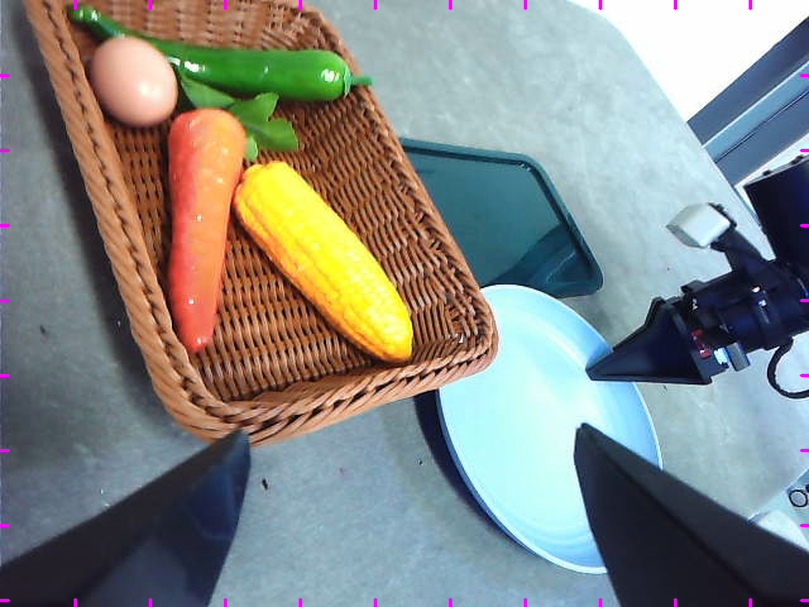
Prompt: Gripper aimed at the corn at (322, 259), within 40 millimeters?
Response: No

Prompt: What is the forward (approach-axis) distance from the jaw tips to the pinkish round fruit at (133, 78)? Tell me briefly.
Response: 225 millimeters.

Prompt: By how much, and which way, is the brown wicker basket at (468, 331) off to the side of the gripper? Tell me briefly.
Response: Approximately 32 millimeters right.

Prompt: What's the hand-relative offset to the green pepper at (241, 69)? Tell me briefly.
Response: The fingertips need to go 110 millimeters left, 82 millimeters up and 289 millimeters forward.

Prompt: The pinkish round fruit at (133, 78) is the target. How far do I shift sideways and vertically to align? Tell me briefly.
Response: That's 151 millimeters left and 76 millimeters up.

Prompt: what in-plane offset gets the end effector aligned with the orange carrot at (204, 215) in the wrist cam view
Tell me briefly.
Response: Translate 109 millimeters left and 10 millimeters up.

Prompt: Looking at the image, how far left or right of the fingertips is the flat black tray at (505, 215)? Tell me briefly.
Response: 84 millimeters right or so.

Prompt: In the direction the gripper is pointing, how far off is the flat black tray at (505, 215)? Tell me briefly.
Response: Approx. 422 millimeters.

